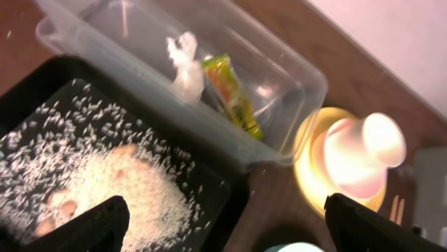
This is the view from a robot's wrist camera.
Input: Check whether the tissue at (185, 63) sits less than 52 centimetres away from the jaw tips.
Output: yes
